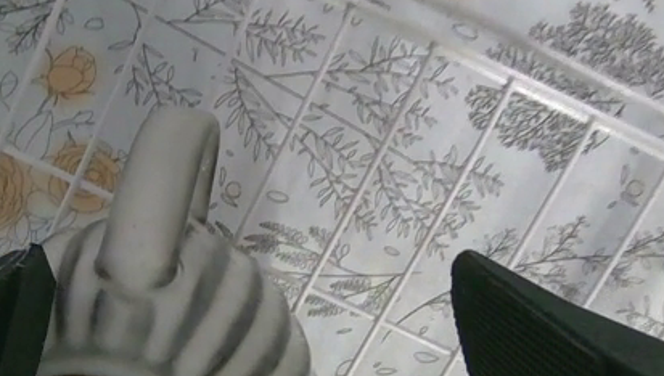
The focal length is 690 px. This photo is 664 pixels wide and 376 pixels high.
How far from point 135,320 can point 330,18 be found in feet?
0.459

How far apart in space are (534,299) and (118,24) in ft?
0.607

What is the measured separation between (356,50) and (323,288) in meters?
0.090

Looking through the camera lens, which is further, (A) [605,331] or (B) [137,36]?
(B) [137,36]

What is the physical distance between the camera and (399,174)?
259mm

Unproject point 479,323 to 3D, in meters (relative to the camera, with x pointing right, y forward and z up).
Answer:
(0.027, 0.132, -0.025)

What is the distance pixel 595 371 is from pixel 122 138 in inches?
7.87

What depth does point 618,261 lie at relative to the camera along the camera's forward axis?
0.270 m

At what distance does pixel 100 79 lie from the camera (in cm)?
24.6

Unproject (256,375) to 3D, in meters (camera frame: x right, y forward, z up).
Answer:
(-0.017, 0.155, -0.042)

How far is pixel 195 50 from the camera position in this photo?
246mm

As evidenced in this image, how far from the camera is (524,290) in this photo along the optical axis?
121mm

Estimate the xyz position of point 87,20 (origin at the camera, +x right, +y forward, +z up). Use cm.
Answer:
(-8.9, 24.2, 6.1)

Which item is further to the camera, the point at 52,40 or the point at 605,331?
the point at 52,40

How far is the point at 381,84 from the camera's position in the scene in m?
0.252

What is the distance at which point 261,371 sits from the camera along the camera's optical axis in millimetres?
156

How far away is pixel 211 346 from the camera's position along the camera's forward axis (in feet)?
0.495

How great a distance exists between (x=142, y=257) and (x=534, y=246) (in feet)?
0.545

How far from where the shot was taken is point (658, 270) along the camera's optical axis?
0.271m

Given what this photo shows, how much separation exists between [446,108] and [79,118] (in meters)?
0.135
